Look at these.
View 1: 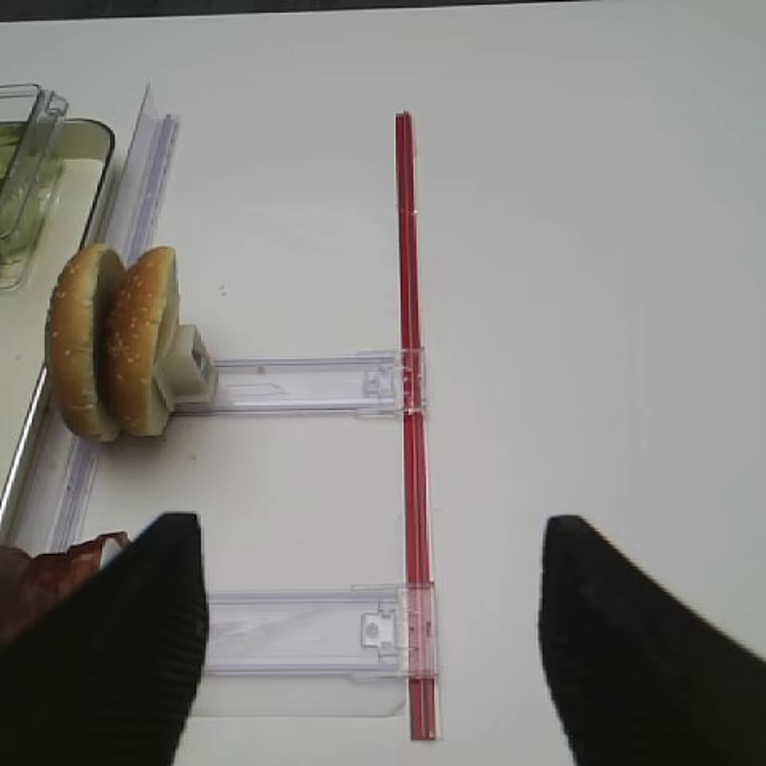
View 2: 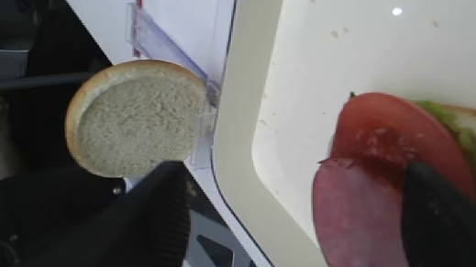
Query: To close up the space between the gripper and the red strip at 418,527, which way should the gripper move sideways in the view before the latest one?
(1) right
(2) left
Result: (1) right
